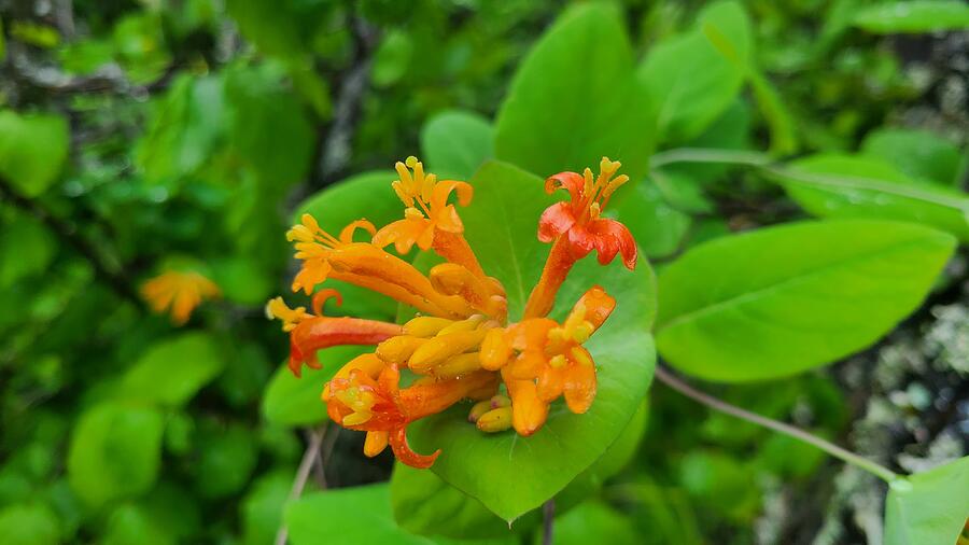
To fit around the plant branch located at <773, 424>, the fingers should spread 0.2 cm.
The width of the broad green leaf located at <608, 349> is 5.6 cm.
The 3D distance between the plant branch located at <773, 424> and the broad green leaf located at <608, 349> comes to 4.4 cm.
Relative to the camera, the plant branch located at <773, 424> sits at a depth of 16.9 cm.
